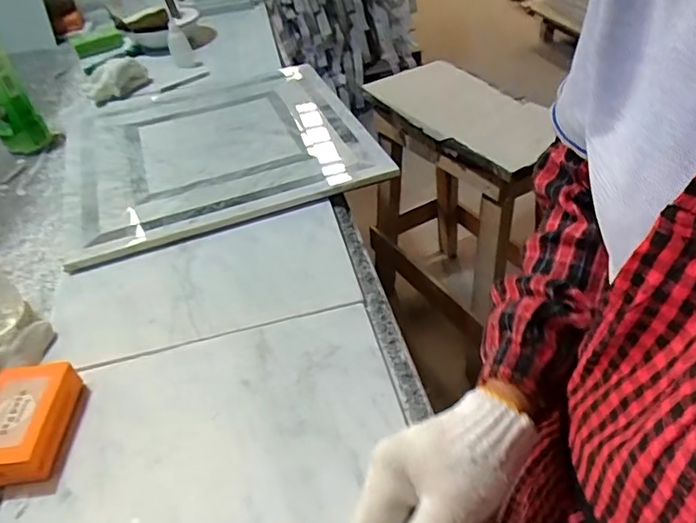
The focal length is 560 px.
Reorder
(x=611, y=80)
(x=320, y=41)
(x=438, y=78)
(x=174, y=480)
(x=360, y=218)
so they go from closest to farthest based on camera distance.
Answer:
(x=611, y=80), (x=174, y=480), (x=438, y=78), (x=360, y=218), (x=320, y=41)

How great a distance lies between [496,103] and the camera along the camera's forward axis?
1.186m

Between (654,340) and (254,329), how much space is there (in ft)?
1.253

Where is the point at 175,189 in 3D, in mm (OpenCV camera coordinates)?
(-221, -93, 737)

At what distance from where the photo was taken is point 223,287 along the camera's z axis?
597 millimetres

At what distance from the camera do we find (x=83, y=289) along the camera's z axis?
621 millimetres

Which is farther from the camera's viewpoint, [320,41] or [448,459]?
[320,41]

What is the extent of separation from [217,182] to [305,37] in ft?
5.917

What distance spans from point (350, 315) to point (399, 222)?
3.477 ft

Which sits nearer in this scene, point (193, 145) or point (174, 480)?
point (174, 480)

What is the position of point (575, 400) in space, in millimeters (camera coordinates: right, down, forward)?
(123, 75, 294)

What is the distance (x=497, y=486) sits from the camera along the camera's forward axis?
0.994 feet

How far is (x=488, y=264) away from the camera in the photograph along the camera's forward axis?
123.8 cm

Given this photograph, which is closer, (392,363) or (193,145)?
(392,363)

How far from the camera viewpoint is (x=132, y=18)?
4.612ft

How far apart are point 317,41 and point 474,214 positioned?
1136 mm

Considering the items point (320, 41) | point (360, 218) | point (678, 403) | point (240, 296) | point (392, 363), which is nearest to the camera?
point (678, 403)

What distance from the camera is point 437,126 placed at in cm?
122.2

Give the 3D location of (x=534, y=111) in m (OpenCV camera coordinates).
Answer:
(0.402, -0.323, 1.170)

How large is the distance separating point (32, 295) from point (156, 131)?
36.6cm

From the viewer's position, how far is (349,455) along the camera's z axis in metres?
0.424

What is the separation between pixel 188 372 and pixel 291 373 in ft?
0.309

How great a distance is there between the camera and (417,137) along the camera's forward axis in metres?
1.234
